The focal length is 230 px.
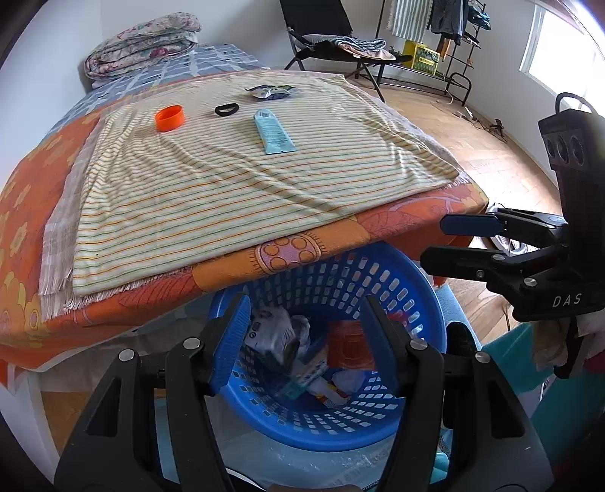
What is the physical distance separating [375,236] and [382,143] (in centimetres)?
18.0

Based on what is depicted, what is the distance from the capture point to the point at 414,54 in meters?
1.408

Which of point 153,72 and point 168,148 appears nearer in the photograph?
point 168,148

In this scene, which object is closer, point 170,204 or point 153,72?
point 170,204

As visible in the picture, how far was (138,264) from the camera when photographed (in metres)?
0.163

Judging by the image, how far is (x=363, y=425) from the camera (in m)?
0.179

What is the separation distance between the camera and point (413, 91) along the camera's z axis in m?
1.792

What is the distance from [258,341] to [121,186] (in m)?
0.263

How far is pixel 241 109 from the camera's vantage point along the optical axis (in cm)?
33.1

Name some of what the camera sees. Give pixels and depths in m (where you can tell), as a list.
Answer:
- crumpled wrapper (270, 91): 0.353 m
- clothes rack (449, 66): 1.660 m
- folded quilt (143, 41)
- light-blue tube (273, 132): 0.281 m
- folding chair (324, 29)
- orange cap (170, 118): 0.266 m

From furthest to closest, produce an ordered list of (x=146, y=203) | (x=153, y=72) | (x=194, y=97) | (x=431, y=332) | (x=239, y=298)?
(x=153, y=72)
(x=194, y=97)
(x=431, y=332)
(x=146, y=203)
(x=239, y=298)

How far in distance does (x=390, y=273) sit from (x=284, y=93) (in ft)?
1.170

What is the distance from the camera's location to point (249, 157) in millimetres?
250

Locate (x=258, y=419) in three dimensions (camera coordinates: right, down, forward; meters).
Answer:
(-0.038, 0.152, 0.150)

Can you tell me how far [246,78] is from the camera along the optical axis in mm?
448

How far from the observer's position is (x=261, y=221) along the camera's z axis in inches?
8.16

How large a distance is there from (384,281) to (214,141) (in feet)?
0.969

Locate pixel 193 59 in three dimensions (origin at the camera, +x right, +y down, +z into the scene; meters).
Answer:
(-0.561, -0.916, 0.825)
